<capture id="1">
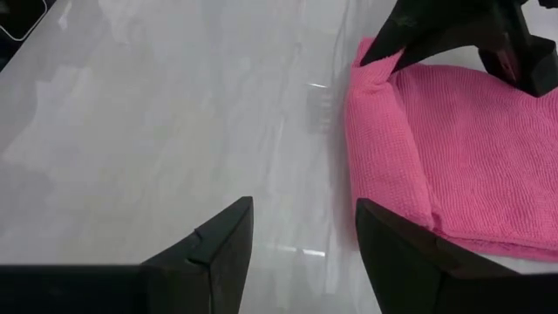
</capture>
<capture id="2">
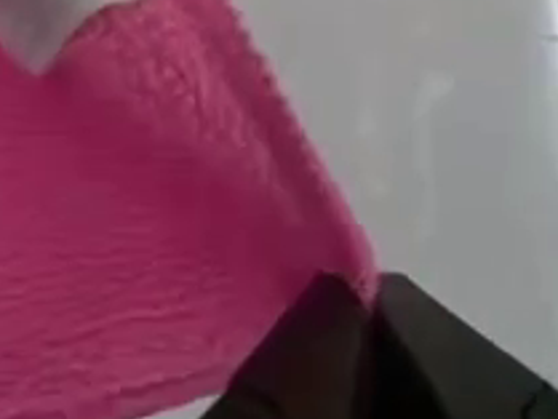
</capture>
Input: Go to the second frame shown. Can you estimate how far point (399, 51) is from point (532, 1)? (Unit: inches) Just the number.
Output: 2.2
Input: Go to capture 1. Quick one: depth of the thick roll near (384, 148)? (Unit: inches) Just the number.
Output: 6.9
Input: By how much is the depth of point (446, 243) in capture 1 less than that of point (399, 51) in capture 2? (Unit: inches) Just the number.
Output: 5.9
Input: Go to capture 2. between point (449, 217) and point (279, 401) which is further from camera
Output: point (449, 217)
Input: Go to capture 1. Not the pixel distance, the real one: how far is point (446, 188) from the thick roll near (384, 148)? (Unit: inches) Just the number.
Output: 2.0
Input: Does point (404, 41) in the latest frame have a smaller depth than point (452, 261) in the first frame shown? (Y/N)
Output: N
